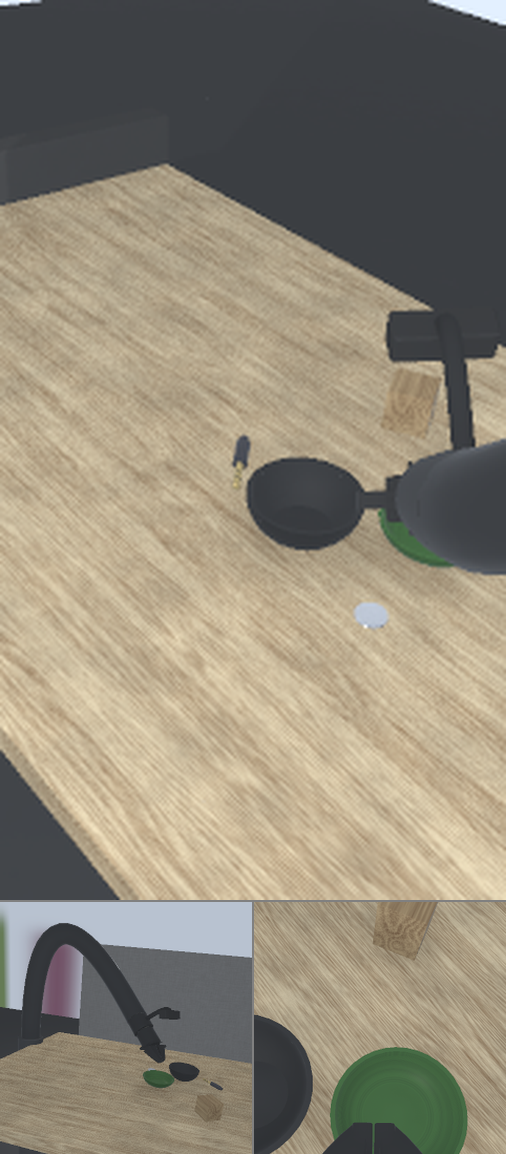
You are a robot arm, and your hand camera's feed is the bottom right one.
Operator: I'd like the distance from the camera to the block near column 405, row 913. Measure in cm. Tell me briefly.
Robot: It's roughly 19.7 centimeters from the lens.
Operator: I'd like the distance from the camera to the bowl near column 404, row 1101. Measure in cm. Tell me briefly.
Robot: It's roughly 17.4 centimeters from the lens.
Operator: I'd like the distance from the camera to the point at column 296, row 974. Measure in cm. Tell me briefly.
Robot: It's roughly 21.2 centimeters from the lens.
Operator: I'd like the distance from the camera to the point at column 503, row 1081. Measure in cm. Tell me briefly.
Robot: It's roughly 19.3 centimeters from the lens.
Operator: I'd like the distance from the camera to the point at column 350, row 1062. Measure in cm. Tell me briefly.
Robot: It's roughly 18.6 centimeters from the lens.
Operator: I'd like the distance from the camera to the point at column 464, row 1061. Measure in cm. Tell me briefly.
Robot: It's roughly 19.7 centimeters from the lens.
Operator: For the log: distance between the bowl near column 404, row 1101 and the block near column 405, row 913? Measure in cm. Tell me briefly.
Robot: I get 13.7 centimeters.
